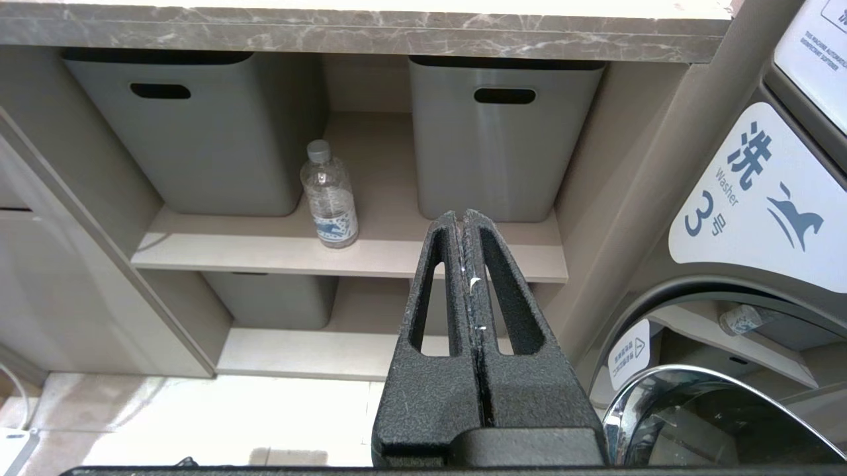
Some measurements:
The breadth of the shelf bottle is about 7 centimetres.
